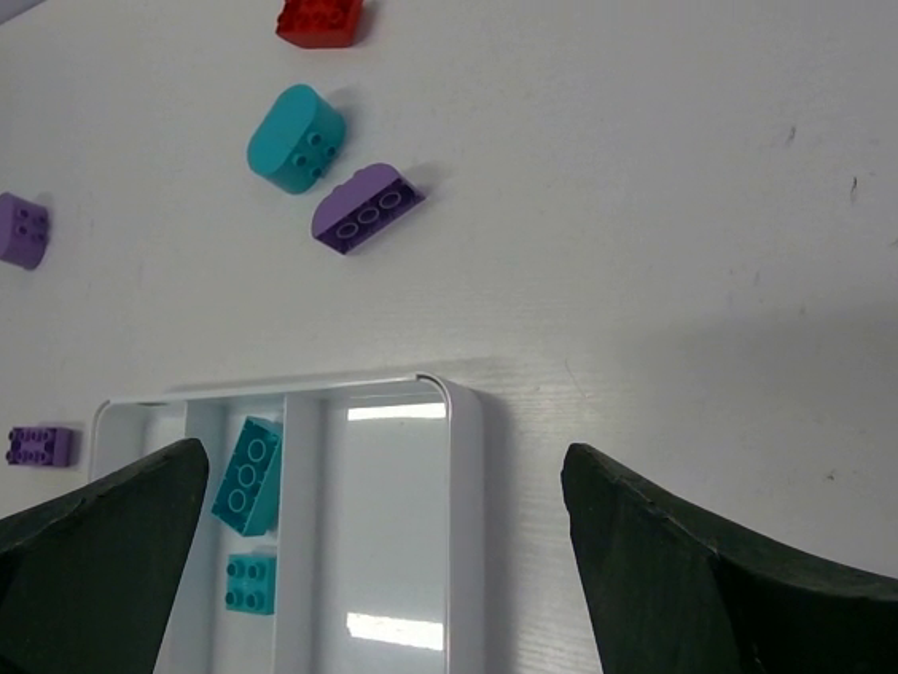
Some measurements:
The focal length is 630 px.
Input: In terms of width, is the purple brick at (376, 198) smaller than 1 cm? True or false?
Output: false
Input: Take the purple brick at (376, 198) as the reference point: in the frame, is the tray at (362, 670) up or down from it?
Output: down
